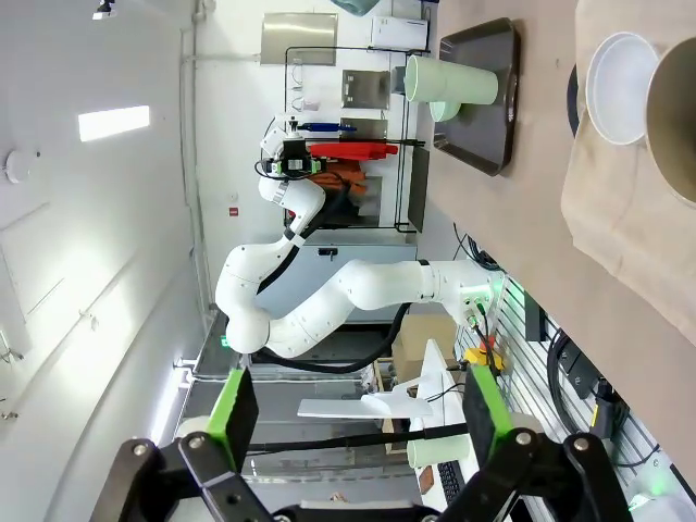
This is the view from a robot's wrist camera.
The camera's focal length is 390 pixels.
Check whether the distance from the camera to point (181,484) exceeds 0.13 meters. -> no
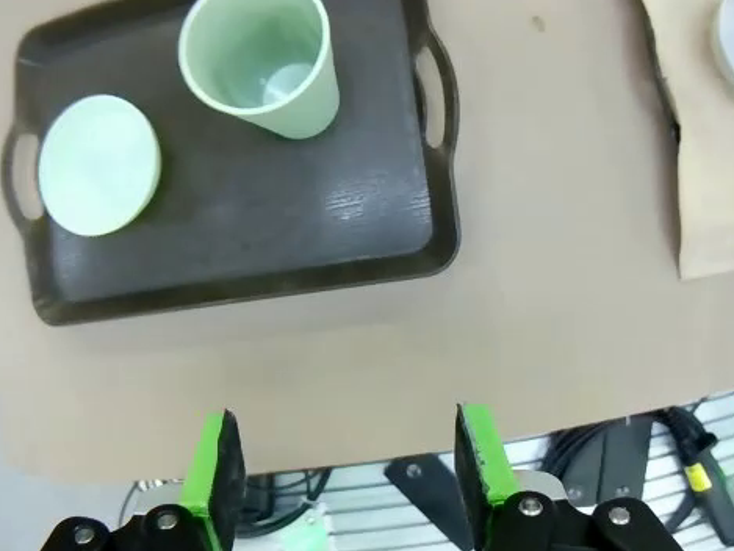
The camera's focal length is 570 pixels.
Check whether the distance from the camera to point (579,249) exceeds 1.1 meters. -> no
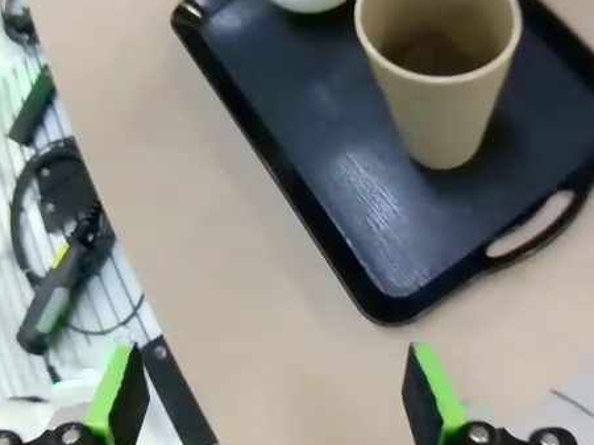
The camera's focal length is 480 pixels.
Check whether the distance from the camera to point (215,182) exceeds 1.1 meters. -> no
